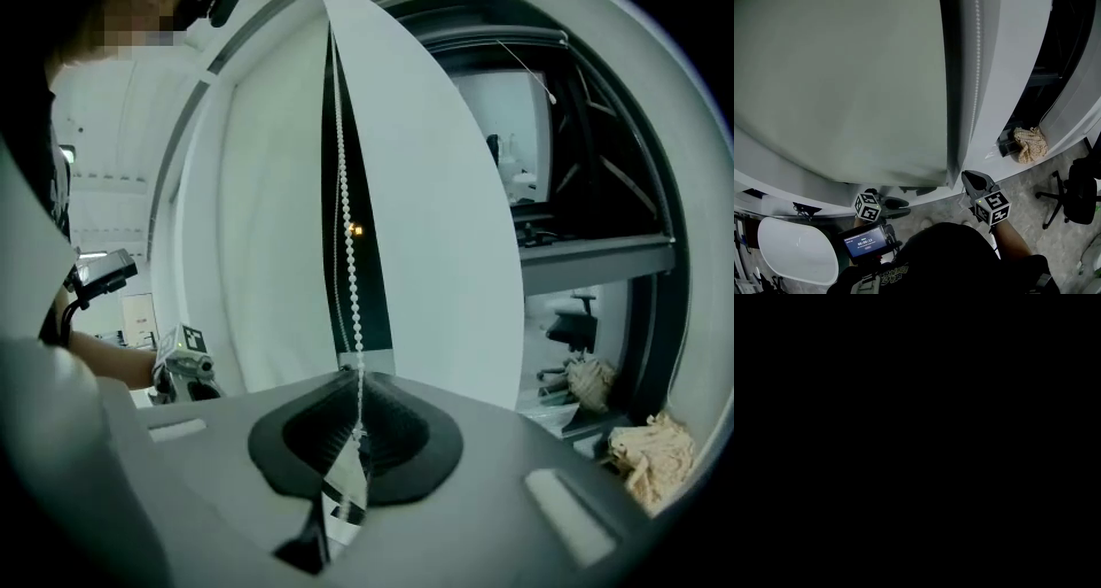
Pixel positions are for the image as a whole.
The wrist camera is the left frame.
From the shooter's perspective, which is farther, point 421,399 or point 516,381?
point 516,381

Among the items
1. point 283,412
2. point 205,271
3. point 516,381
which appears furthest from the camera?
point 205,271

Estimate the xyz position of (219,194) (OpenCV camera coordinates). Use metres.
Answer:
(-0.642, -0.410, 0.562)

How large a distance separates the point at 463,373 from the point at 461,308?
0.166 ft

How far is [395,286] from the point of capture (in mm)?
126

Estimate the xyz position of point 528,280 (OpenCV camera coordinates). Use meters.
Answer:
(0.331, -0.016, 0.279)

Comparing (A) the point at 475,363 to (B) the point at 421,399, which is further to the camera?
(A) the point at 475,363

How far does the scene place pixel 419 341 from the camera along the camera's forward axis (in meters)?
0.124

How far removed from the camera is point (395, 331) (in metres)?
0.129

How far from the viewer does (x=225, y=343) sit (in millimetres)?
556

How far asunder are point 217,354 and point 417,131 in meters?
0.831

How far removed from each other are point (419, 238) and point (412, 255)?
0.013m

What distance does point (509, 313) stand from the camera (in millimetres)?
101

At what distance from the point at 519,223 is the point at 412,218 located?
3.256 ft

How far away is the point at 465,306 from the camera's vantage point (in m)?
0.111

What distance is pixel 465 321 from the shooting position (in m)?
0.112

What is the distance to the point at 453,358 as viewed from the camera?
0.116 m
